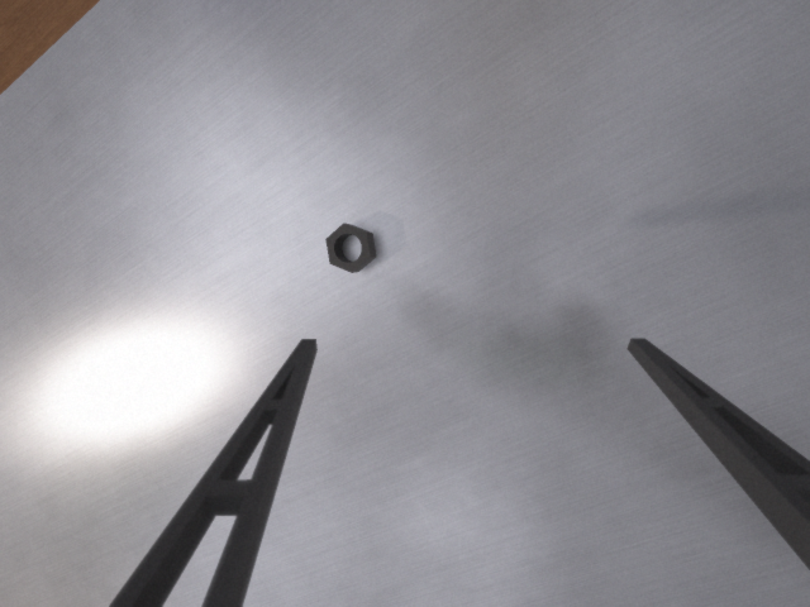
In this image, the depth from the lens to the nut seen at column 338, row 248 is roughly eighteen centimetres.
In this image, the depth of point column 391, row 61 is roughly seventeen centimetres.
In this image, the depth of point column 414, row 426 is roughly nineteen centimetres.
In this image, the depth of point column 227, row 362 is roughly twenty-one centimetres.
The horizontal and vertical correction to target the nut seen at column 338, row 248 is five centimetres left and zero centimetres up.
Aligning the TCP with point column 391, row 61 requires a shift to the left.
